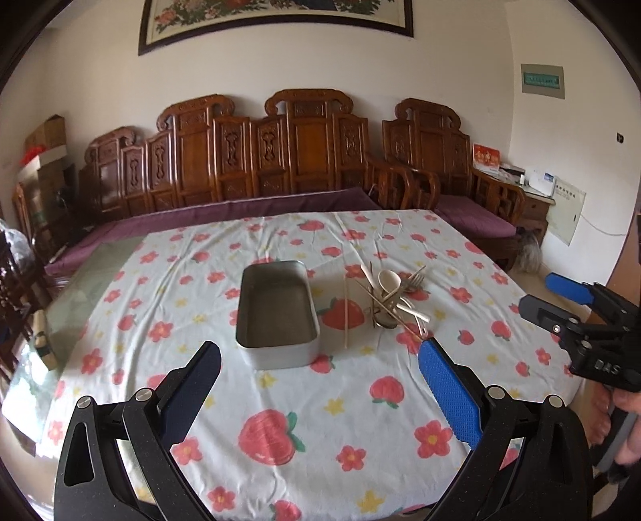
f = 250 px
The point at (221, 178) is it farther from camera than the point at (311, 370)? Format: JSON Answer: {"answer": true}
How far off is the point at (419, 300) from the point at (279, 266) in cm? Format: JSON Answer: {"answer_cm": 29.1}
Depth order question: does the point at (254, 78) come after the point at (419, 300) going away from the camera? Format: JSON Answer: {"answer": true}
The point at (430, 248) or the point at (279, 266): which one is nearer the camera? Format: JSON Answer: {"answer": "point at (279, 266)"}
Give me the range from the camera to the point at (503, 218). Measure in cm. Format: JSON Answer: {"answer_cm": 120.6}
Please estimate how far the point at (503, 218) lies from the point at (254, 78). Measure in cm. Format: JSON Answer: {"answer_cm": 174.7}
